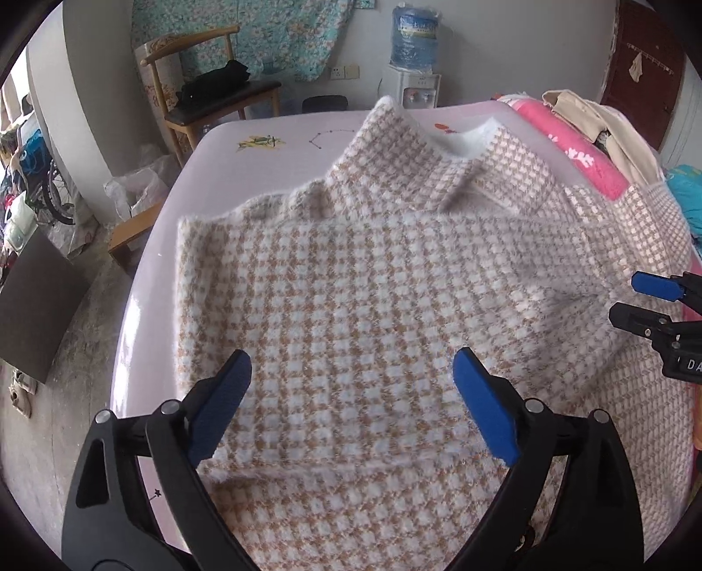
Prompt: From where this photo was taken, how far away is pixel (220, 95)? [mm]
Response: Depth: 710 mm.

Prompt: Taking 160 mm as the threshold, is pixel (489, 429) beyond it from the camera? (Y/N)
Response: N

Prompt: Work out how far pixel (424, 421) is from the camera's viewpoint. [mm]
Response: Looks like 116 mm.

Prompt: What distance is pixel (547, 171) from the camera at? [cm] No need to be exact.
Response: 23 cm.

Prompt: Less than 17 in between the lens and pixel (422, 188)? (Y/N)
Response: Y

